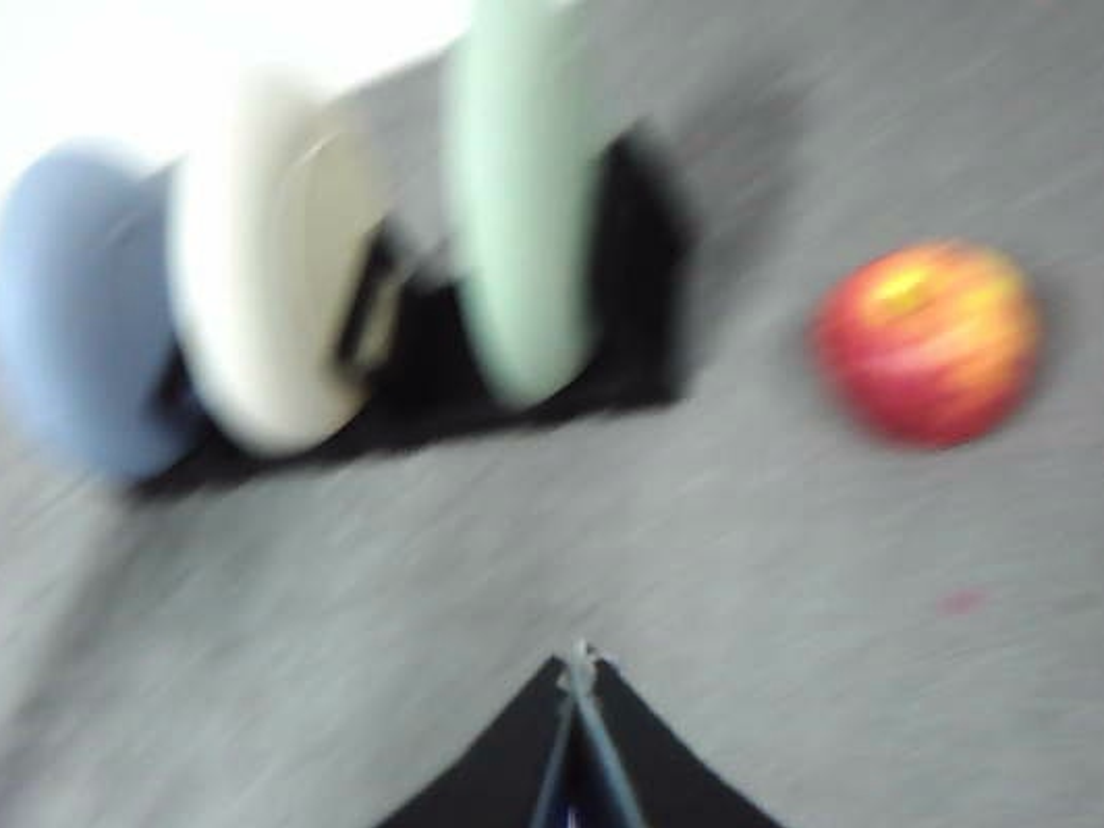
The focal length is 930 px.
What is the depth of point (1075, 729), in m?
0.31
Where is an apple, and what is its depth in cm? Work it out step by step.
Position in the image: (928, 343)
Edge pixels: (887, 253), (979, 437)
Size in the image = √((979 - 887)² + (437 - 253)²) = 206 px
Actual size ≈ 7.9 cm
Depth = focal length · actual size / size in the image = 930 · 7.9 / 206 = 35.7 cm
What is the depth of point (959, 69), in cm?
48.2
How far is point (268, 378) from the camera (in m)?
0.44
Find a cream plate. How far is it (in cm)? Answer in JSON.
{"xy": [270, 293], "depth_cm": 43.2}
